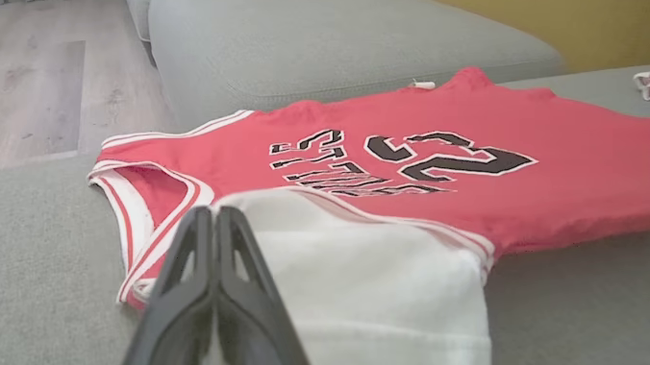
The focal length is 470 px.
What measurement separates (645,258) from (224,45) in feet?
2.10

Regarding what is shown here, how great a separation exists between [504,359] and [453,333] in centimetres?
9.1

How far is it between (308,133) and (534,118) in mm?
175

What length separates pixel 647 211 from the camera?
0.25 m

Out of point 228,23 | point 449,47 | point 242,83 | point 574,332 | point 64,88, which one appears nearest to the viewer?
point 574,332

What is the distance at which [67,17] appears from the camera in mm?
2418

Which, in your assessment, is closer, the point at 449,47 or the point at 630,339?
the point at 630,339

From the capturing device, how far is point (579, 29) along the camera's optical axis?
0.84 metres

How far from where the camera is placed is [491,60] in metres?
0.75

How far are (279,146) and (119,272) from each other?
6.61 inches

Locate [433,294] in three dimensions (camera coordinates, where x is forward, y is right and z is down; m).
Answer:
(0.159, 0.033, 0.035)

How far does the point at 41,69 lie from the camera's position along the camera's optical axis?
5.453ft

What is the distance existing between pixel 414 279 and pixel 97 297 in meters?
0.17

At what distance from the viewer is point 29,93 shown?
1.45 metres

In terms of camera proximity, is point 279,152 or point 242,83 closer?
point 279,152

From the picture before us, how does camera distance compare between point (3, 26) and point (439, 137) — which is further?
point (3, 26)

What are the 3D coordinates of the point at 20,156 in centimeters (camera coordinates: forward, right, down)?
(108.8, -78.7, -7.1)

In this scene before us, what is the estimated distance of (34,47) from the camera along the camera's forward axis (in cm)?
194.6

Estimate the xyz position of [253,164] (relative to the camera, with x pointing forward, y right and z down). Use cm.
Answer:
(34.4, -5.2, -1.3)

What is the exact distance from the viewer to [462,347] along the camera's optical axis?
0.503ft

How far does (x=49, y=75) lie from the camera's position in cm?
160.6

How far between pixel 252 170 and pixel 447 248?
0.19 metres

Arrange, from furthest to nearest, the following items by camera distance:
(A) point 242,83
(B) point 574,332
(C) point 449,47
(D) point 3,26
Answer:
(D) point 3,26 > (C) point 449,47 > (A) point 242,83 > (B) point 574,332
